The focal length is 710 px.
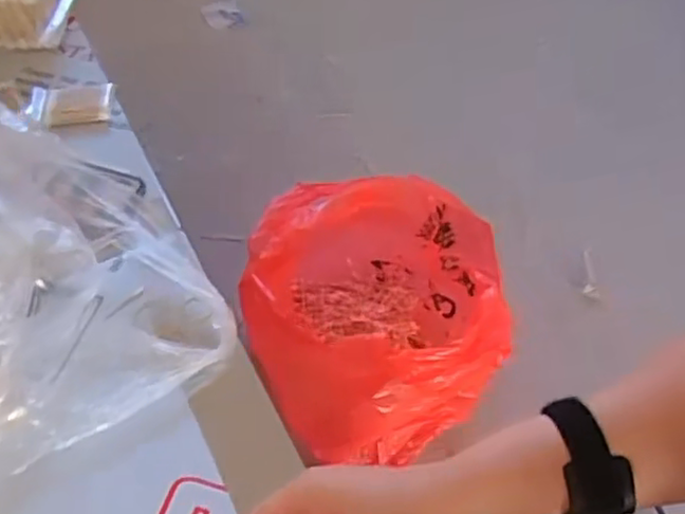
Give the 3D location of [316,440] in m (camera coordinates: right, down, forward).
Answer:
(-0.034, 0.238, 0.923)

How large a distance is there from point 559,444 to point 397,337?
723 mm

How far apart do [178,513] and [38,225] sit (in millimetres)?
274

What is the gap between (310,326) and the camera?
1.12m

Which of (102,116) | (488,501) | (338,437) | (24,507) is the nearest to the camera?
(488,501)

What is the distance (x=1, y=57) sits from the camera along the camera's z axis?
87.0 cm

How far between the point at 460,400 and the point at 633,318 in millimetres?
346

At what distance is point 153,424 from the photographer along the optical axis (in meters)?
0.59

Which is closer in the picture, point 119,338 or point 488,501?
point 488,501

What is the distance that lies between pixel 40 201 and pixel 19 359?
150mm

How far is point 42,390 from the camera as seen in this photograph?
1.967 feet

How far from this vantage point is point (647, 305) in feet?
3.73

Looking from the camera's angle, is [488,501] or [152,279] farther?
[152,279]

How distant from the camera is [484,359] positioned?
0.84 m

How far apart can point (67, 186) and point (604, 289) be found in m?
0.83

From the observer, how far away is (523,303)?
1.13 meters

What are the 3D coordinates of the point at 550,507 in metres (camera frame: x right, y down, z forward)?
(0.114, 0.137, 0.391)

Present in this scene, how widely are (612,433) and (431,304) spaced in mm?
703

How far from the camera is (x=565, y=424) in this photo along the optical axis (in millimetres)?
395

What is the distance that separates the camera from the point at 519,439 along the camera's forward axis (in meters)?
0.40

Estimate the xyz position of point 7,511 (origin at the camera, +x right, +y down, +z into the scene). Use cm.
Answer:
(-25.0, 19.0, 53.2)

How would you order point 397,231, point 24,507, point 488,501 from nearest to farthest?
point 488,501, point 24,507, point 397,231

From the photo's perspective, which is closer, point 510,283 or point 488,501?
point 488,501
